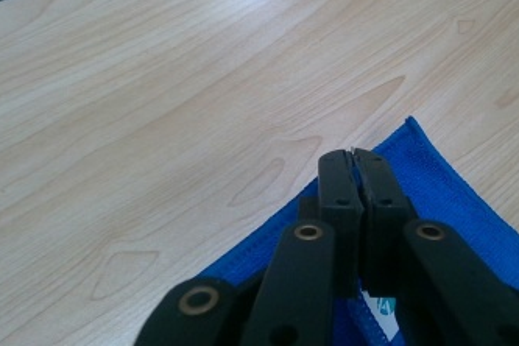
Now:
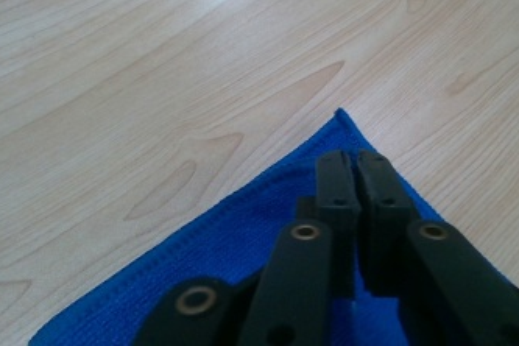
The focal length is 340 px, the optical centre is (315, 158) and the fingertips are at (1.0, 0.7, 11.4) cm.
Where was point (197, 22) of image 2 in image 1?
[277, 40]
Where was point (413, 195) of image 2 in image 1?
[470, 194]
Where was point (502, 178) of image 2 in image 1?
out of view
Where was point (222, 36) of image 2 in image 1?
[299, 53]
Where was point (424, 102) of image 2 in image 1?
[476, 113]
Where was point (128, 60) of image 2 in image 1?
[223, 72]
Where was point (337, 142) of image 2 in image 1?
[406, 145]
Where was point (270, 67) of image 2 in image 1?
[341, 80]
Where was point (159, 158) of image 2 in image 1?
[253, 155]
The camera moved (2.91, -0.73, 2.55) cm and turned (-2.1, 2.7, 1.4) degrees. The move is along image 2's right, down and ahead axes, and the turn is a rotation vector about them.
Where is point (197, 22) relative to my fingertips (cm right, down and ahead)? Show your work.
Same point in image 1: (277, 40)
Lens distortion: small
Corrected for the turn = (277, 40) rotated by (2.1, -2.7, -1.4) degrees = (257, 26)
Parallax in x = 257 - 197 = 60 px
Pixels from centre = 257 - 315 = -58 px
Depth = (focal length * move right - pixels from centre * move ahead) / parallax = (340 * 2.91 - (-58) * 2.55) / 60 = (989.4 - (-147.9)) / 60 = 1137.3 / 60 = 19.0 cm
Right of the camera = (x - centre x) * depth / focal length = (197 - 315) * 19.0 / 340 = -6.6 cm
Down from the camera = (y - centre y) * depth / focal length = (22 - 158) * 19.0 / 340 = -7.6 cm
From the fingertips = (right, down, depth) - fingertips = (-6.6, -7.6, 19.0) - (1.0, 0.7, 11.4) = (-7.6, -8.3, 7.6) cm
Between the fingers? no
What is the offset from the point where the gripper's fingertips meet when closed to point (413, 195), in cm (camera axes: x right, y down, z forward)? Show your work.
Same point in image 1: (470, 194)
Lens distortion: small
Corrected for the turn = (470, 194) rotated by (2.1, -2.7, -1.4) degrees = (451, 177)
Parallax in x = 451 - 413 = 38 px
Pixels from centre = 451 - 315 = 136 px
Depth = (focal length * move right - pixels from centre * move ahead) / parallax = (340 * 2.91 - 136 * 2.55) / 38 = (989.4 - 346.8) / 38 = 642.6 / 38 = 16.9 cm
Right of the camera = (x - centre x) * depth / focal length = (413 - 315) * 16.9 / 340 = 4.9 cm
Down from the camera = (y - centre y) * depth / focal length = (195 - 158) * 16.9 / 340 = 1.8 cm
From the fingertips = (right, down, depth) - fingertips = (4.9, 1.8, 16.9) - (1.0, 0.7, 11.4) = (3.9, 1.1, 5.5) cm
Between the fingers? no
